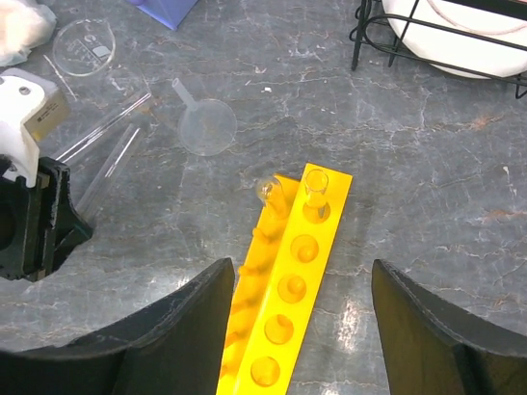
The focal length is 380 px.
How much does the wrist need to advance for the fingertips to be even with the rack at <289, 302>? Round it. Roughly 2in.
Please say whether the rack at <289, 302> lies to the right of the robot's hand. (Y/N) N.
